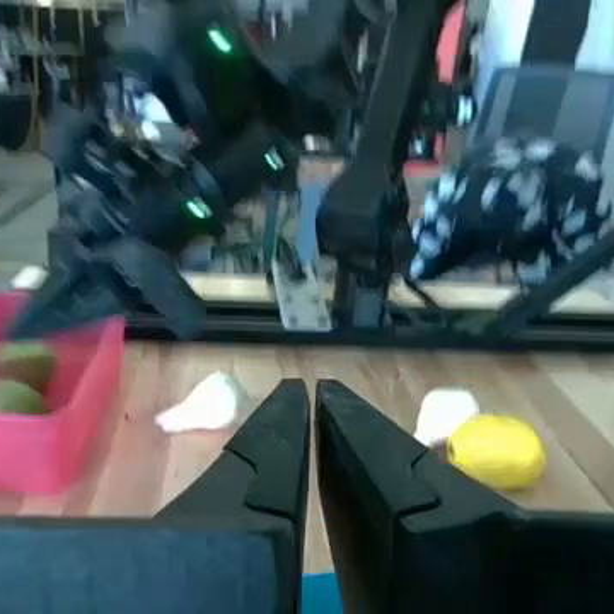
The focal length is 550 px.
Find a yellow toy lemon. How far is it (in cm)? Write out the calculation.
Position in the image: (493, 446)
Edges: (447, 451), (543, 451)
Span in pixels = 543 - 447 = 96 px
Actual span ≈ 6.3 cm
Depth = focal length * actual span / span in pixels = 550 * 6.3 / 96 = 36.1 cm
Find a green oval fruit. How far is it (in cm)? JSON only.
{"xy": [19, 360], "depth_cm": 43.7}
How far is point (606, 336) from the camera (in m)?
0.588
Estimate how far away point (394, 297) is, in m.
0.634
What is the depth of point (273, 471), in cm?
6.8
